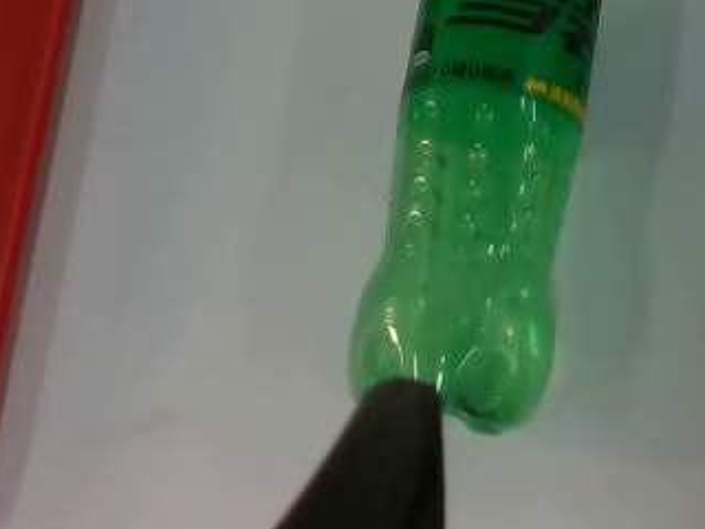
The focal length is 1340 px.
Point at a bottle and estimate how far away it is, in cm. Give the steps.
Location: (454, 316)
Edge pixels: (409, 62), (584, 97)
Apparent span = sqrt((584 - 409)^2 + (97 - 62)^2) = 178 px
Real span ≈ 5.7 cm
Depth = focal length * real span / apparent span = 1340 * 5.7 / 178 = 42.9 cm
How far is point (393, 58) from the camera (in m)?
0.486
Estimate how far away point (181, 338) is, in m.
0.454
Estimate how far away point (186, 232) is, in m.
0.468
